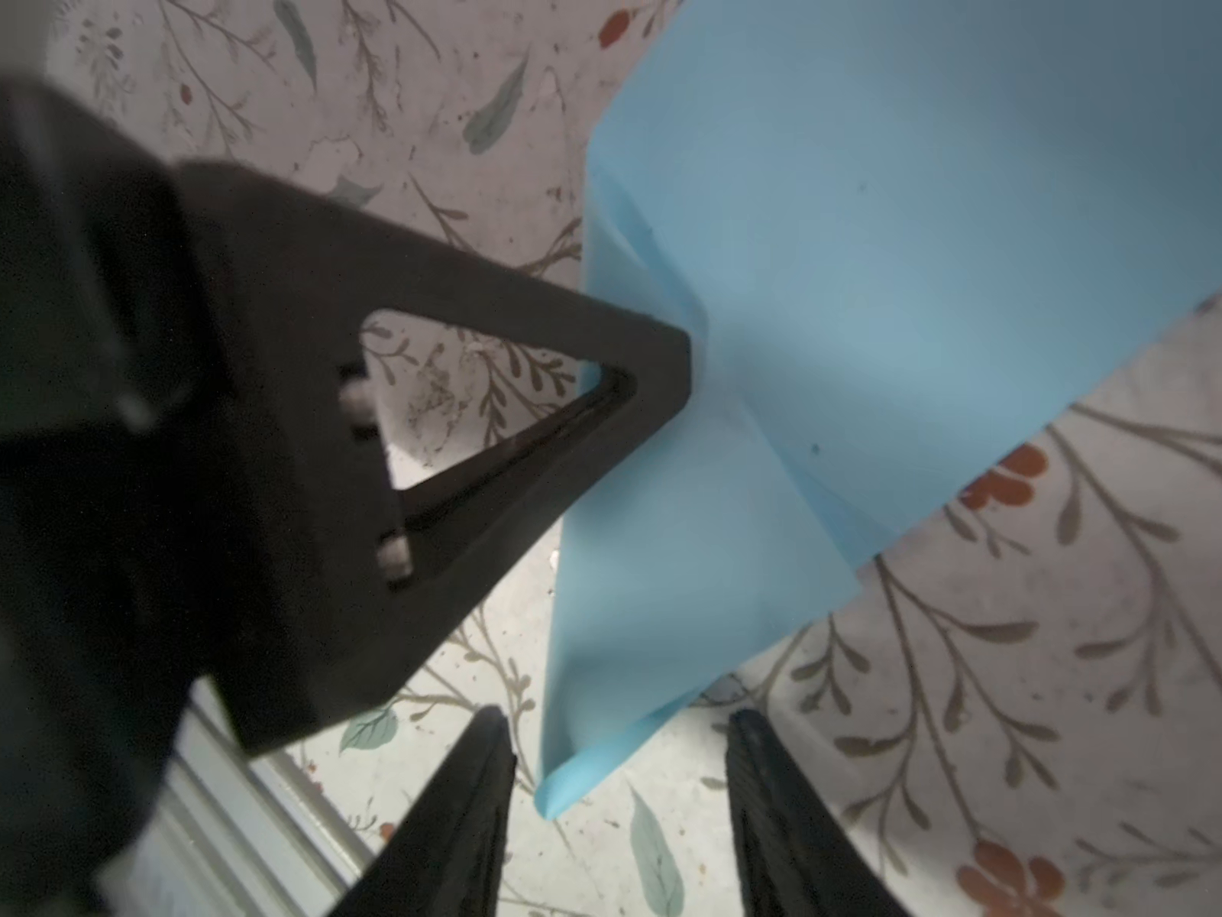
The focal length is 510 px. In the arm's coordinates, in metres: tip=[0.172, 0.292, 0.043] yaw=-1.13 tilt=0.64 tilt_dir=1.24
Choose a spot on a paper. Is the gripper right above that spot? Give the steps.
Paper: at (922, 202)
Where the gripper would land: (665, 683)
Offset right in the image ≈ 0.048 m
Offset up in the image ≈ 0.091 m
Image right, in the arm's axes = (cos(yaw), sin(yaw)) = (cos(-1.13), sin(-1.13)) = (0.427, -0.904)
Image up, in the arm's axes = (-sin(yaw), cos(yaw)) = (0.904, 0.427)
Move = offset right × image right + offset up × image up = 0.048 × (0.427, -0.904) + 0.091 × (0.904, 0.427) = (0.103, -0.005) m
Target = tip + move = (0.172, 0.292) + (0.103, -0.005) = (0.275, 0.287) m
Distance to move = √(0.103² + (-0.005)²) = 0.103 m
Lined up (within 0.02 m)? 0.103 ≥ 0.02, so no
